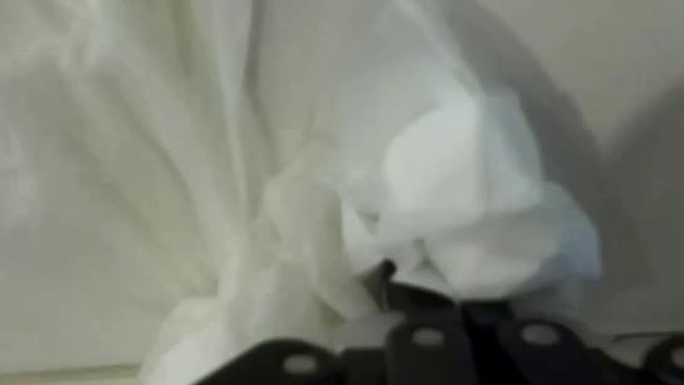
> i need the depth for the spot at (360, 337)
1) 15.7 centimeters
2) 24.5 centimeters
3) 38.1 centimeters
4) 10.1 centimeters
1
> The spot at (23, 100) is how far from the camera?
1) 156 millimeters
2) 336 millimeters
1
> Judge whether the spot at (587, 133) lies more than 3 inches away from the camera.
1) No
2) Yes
2
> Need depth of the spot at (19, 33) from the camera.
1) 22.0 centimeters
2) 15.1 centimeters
2
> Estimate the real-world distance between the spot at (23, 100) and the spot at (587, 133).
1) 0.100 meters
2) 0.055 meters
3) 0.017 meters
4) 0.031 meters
1
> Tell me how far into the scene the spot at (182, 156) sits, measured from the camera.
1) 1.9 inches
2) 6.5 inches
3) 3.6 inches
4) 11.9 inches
2
